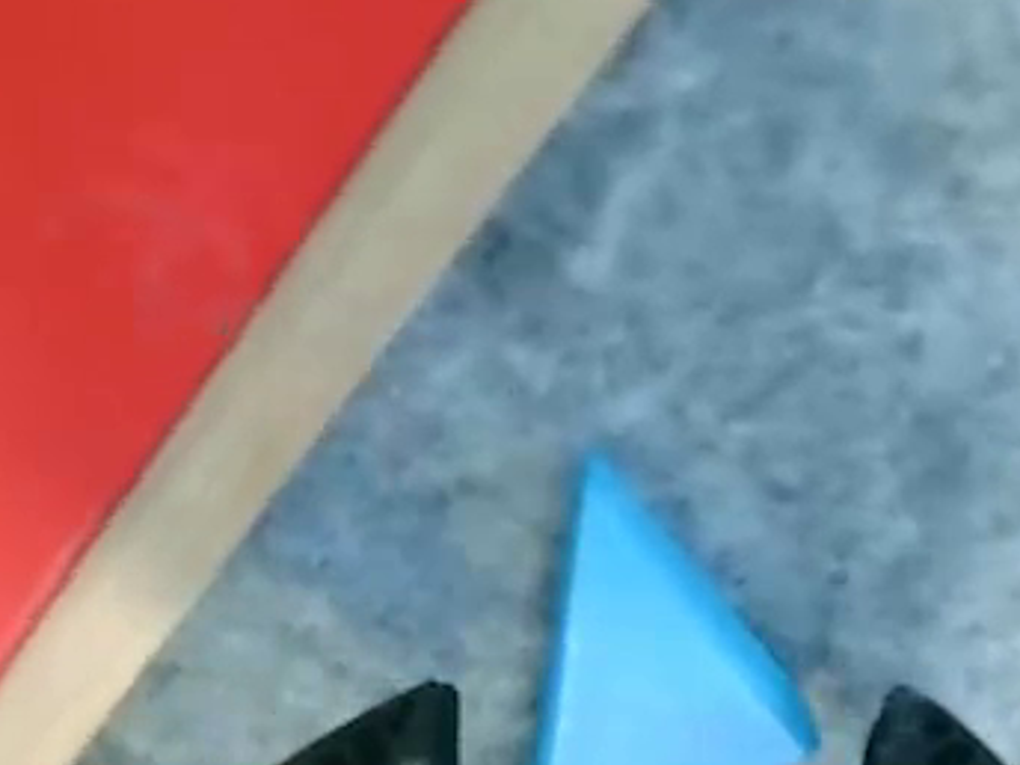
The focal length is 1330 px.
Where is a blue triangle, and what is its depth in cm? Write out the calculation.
Location: (674, 716)
Edge pixels: (549, 687), (818, 734)
Apparent size = √((818 - 549)² + (734 - 687)²) = 273 px
Physical size ≈ 2.5 cm
Distance from the camera = focal length × physical size / apparent size = 1330 × 2.5 / 273 = 12.2 cm
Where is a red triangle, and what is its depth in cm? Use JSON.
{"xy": [60, 54], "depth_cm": 9.3}
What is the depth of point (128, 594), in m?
0.112
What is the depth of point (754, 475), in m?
0.115
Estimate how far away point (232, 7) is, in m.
0.092
